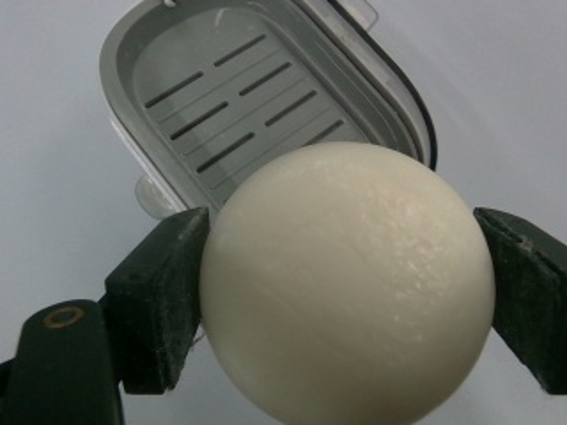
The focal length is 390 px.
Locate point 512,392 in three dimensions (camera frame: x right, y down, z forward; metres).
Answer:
(0.097, 0.076, 0.155)

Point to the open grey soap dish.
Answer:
(245, 87)

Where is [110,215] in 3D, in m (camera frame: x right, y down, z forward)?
(-0.084, 0.001, 0.193)

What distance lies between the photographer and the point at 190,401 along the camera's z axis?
17.6 centimetres

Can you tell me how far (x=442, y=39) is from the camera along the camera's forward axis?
0.580ft

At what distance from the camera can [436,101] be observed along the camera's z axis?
0.174 meters

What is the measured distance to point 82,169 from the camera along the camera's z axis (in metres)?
0.198

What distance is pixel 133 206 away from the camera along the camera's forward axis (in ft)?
0.630

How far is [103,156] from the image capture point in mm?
198

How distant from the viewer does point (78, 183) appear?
0.649ft

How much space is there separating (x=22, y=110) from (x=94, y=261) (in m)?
0.090

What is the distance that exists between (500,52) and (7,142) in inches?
9.75

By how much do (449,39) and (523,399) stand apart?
0.163 metres

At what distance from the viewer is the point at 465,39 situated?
175mm

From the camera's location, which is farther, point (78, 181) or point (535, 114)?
point (78, 181)

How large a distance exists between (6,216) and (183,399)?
0.127 meters

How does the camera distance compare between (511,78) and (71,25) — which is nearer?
(511,78)
